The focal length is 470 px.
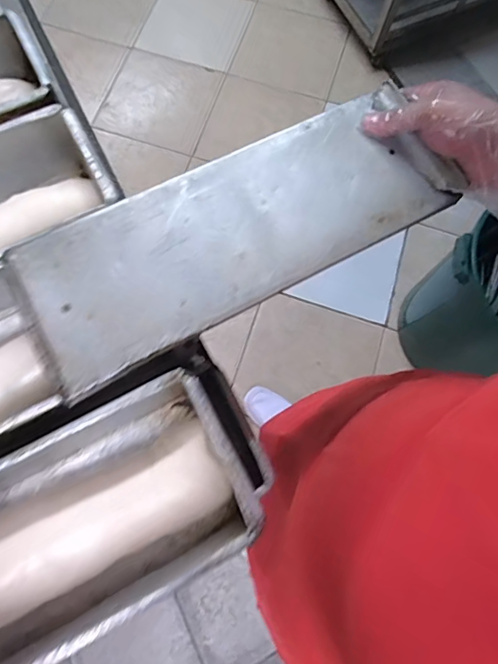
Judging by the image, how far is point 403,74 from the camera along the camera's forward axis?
6.319 feet

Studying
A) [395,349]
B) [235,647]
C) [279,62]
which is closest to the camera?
[235,647]

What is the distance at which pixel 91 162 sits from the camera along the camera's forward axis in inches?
16.09

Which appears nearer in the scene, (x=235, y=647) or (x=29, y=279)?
(x=29, y=279)

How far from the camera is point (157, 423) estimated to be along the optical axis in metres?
0.441

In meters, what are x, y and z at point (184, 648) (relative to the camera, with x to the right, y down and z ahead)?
(-0.174, 0.823, 1.323)

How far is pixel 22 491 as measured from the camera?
42.3 cm

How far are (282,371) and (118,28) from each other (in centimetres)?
166.3

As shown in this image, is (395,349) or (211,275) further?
(395,349)

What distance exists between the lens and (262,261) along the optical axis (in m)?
0.381

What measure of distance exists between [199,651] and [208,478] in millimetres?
1178

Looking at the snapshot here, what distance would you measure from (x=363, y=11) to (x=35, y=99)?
6.180ft

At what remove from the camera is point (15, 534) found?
14.71 inches

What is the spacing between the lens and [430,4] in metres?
1.769

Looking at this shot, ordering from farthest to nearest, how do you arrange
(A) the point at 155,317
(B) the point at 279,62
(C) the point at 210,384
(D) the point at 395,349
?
(B) the point at 279,62 > (D) the point at 395,349 > (C) the point at 210,384 > (A) the point at 155,317

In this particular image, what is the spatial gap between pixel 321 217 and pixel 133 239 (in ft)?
0.524

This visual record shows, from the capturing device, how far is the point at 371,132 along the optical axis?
41.8 cm

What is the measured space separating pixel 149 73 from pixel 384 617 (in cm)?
205.4

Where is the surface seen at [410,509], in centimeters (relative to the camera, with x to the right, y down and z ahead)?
(8.6, 9.3, 26.6)

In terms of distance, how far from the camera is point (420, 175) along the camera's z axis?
1.359ft

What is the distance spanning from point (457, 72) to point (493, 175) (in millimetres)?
1968

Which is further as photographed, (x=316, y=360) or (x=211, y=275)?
(x=316, y=360)

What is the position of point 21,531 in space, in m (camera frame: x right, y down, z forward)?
(-0.177, 0.152, 0.374)
